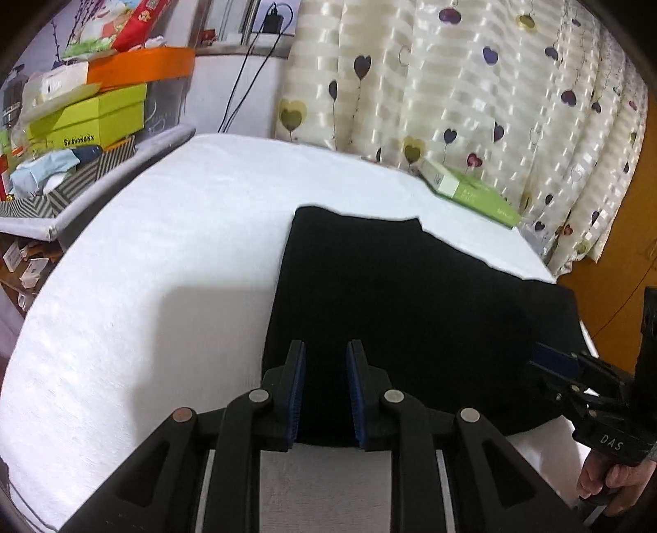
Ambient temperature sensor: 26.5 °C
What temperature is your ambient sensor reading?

My ambient sensor reads 26.5 °C.

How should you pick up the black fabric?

Pinch an edge and lift gently.

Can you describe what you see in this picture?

A black piece of fabric lies on a white-covered surface in front of your gripper, with a patterned curtain behind it, a cluttered shelf on the left and a person's hand at the lower right.

Kindly provide the distance between the point located at (x=394, y=312) and the white cloth-covered bench located at (x=144, y=287). [centimetres]

18.2 cm.

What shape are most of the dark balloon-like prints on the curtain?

Hearts

